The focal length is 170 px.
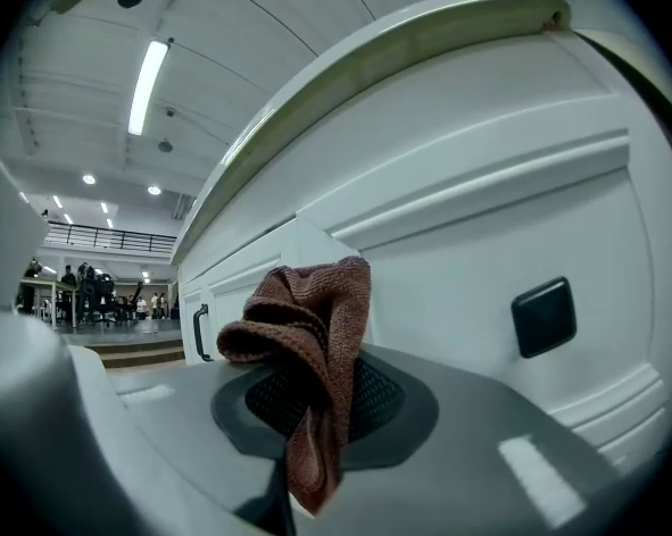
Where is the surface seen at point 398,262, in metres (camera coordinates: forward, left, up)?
(0.102, -0.038, 0.003)

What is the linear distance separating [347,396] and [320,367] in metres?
0.02

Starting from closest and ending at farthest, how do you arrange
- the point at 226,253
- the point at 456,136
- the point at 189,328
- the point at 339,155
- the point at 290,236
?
the point at 456,136 → the point at 339,155 → the point at 290,236 → the point at 226,253 → the point at 189,328

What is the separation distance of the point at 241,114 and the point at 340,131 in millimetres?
2710

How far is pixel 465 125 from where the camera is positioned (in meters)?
0.07

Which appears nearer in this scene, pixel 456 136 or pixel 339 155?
pixel 456 136

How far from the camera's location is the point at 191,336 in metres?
0.41

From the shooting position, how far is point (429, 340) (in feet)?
0.30

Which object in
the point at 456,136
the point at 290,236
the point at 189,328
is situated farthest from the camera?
the point at 189,328

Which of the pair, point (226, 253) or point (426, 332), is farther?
point (226, 253)

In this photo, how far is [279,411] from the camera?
6.9 cm

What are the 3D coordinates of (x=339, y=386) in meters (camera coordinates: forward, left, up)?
(0.079, -0.002, -0.061)

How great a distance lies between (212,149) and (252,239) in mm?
3086

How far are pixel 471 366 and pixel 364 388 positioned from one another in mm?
63

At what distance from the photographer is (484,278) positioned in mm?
75

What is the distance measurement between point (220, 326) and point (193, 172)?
3.38 metres

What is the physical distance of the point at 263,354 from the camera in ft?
0.25

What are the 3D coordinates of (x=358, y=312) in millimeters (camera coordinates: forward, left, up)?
(88, -12, -24)

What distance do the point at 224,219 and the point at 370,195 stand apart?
0.870 ft

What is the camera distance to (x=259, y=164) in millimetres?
189

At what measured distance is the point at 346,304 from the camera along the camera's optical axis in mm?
85

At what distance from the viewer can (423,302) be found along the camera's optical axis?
0.09 m
